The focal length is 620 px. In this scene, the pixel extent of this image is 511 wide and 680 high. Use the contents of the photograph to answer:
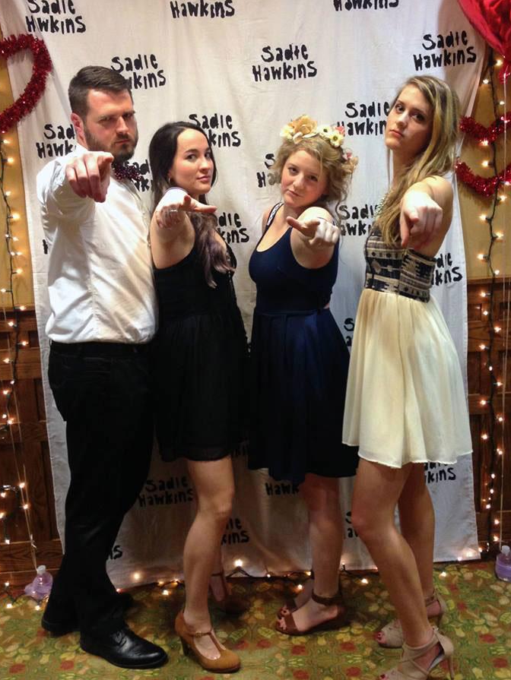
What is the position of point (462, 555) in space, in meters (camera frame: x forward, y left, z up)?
(2.45, -0.82, -0.85)

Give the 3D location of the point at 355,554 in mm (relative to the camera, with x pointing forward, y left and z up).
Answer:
(2443, -393, -844)

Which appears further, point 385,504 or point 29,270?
point 29,270

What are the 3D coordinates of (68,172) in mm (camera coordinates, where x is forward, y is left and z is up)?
(1425, 432, 387)

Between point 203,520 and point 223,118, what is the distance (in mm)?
1358

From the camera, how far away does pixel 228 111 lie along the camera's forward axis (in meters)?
2.16

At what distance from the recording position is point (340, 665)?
195cm

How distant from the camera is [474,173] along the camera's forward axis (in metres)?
2.25

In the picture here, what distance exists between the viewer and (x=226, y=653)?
1.95m

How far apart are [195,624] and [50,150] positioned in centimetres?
165

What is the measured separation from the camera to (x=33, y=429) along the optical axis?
2335 millimetres

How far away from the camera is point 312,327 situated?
190 cm

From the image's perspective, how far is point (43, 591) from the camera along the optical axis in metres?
2.32

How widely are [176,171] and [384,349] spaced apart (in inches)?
31.5

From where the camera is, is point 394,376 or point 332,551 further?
point 332,551

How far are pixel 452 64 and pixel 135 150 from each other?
1.14 meters

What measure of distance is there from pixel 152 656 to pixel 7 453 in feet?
3.03

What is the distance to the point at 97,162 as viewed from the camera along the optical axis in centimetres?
143

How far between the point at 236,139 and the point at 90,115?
0.61 meters

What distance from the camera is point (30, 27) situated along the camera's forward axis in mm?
2055
